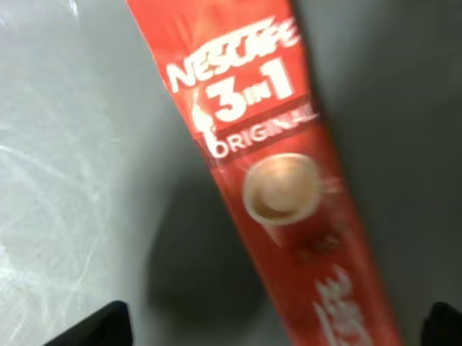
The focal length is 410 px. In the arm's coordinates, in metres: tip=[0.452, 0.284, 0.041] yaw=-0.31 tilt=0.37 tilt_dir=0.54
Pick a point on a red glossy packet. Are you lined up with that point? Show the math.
Red glossy packet: at (213, 15)
Spot straight below the gripper: (258, 299)
Gap right in the image ≈ -0.011 m
Gap up in the image ≈ 0.069 m
Image right, in the arm's axes = (cos(yaw), sin(yaw)) = (cos(-0.31), sin(-0.31)) = (0.952, -0.305)
Image up, in the arm's axes = (-sin(yaw), cos(yaw)) = (0.305, 0.952)
Move = gap right · image right + gap up · image up = -0.011 · (0.952, -0.305) + 0.069 · (0.305, 0.952) = (0.011, 0.069) m
Target = tip + move = (0.452, 0.284) + (0.011, 0.069) = (0.463, 0.353) m
Length of the move = √(0.011² + 0.069²) = 0.070 m
Lined up (within 0.02 m)? 0.070 ≥ 0.02, so no
